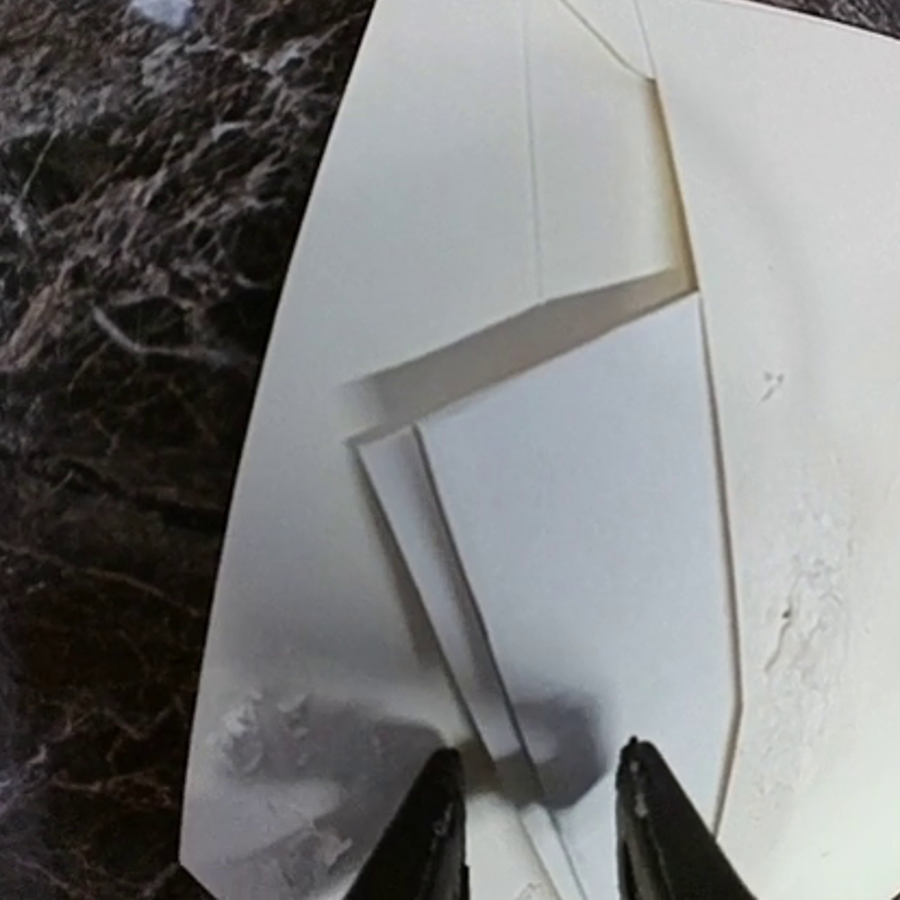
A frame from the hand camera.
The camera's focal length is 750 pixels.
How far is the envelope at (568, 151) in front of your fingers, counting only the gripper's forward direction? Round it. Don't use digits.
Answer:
Three centimetres.
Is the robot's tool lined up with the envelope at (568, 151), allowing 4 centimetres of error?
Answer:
No.
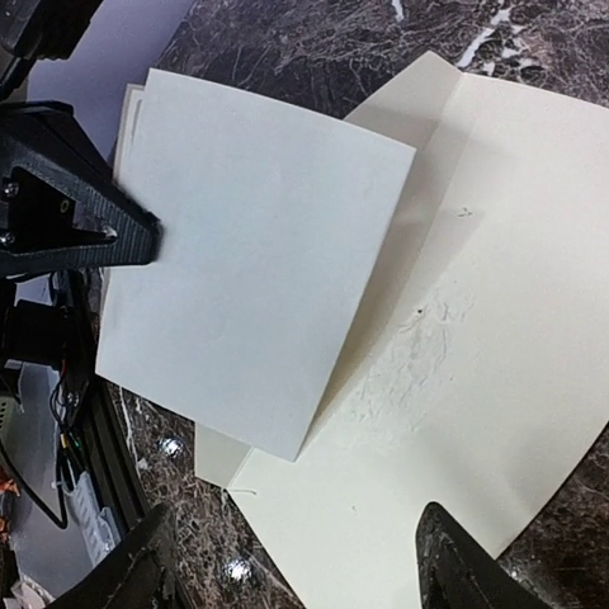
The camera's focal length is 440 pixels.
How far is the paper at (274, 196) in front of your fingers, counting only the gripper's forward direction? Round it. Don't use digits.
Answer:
Eight centimetres.
